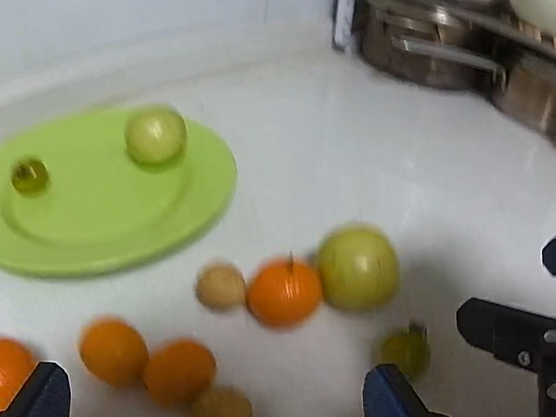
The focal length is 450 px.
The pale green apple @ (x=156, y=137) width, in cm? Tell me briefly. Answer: For the pale green apple @ (x=156, y=137), the width is 5.0 centimeters.
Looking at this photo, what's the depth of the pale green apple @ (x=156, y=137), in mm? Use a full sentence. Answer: The estimated depth of the pale green apple @ (x=156, y=137) from the camera is 347 millimeters.
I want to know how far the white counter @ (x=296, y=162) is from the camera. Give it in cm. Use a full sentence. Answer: The camera is separated from the white counter @ (x=296, y=162) by 39.2 centimeters.
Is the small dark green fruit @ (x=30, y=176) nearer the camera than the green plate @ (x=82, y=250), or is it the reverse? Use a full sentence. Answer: Checking the small dark green fruit @ (x=30, y=176) against the green plate @ (x=82, y=250), the one with less depth is the green plate.
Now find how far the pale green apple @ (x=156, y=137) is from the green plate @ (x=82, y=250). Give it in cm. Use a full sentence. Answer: Taking depth into account, the green plate @ (x=82, y=250) and the pale green apple @ (x=156, y=137) are 11.4 centimeters apart.
